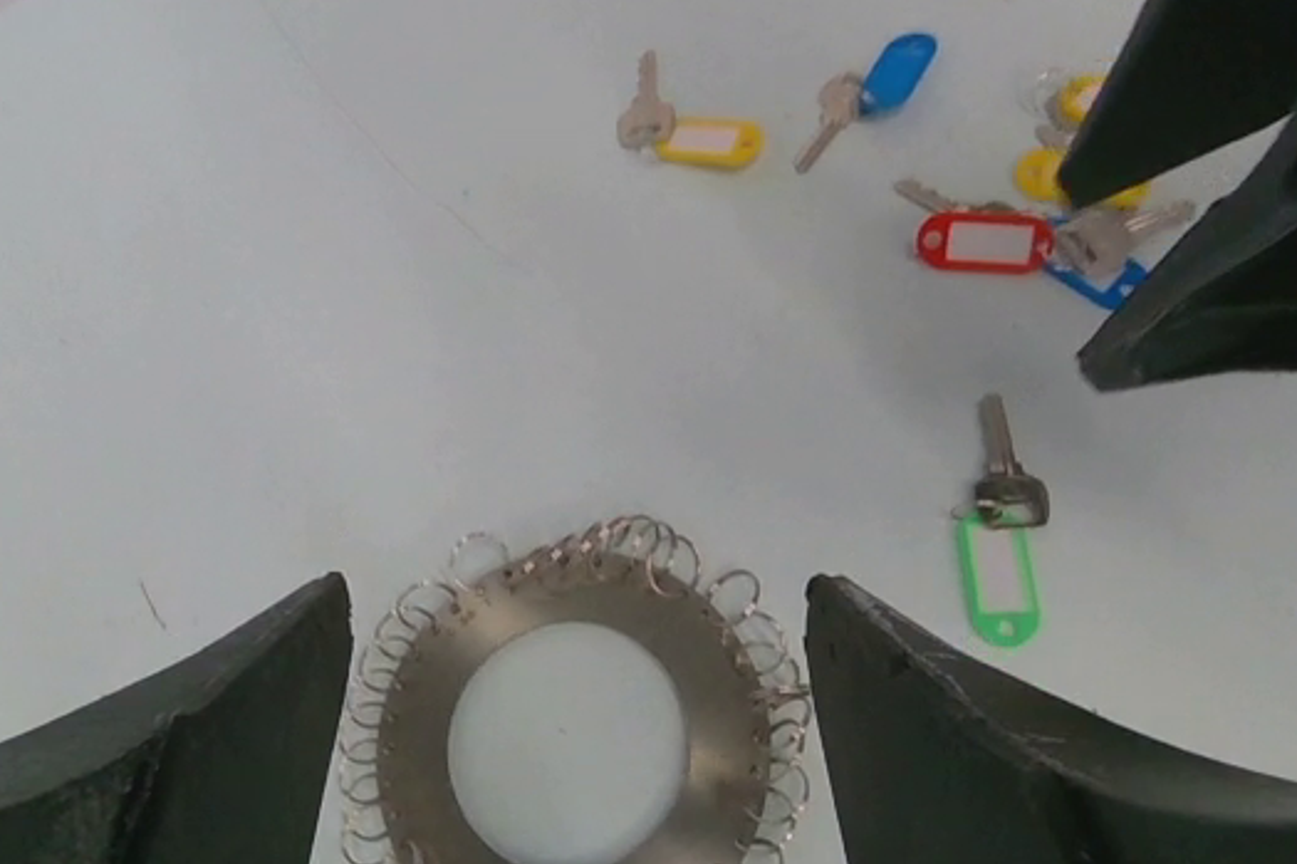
(1) Would the green tag at pixel (998, 570) appear on the left or right if this photo were shown unmirrored? Answer in JSON.
Solution: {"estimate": "right"}
(2) Quick one: tapping the yellow-tagged key at pixel (701, 142) to move it farther from the green tag at pixel (998, 570). left or right side, as seen in the image? Answer in JSON.
Solution: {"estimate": "right"}
